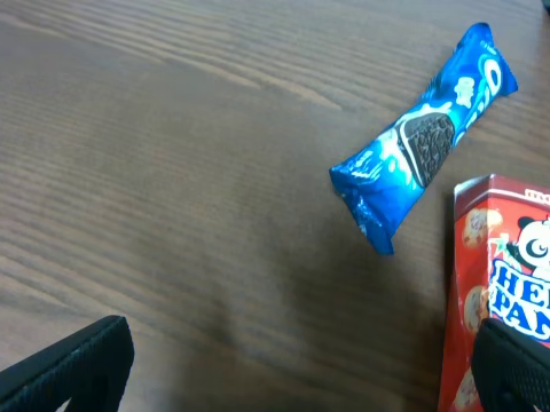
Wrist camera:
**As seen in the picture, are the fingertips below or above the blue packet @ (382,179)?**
below

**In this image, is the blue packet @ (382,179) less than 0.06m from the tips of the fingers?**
no

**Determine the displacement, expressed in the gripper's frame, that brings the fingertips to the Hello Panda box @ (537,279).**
right: 0.102m, down: 0.025m, forward: 0.057m

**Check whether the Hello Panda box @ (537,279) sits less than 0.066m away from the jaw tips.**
no

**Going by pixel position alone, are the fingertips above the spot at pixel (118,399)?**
yes

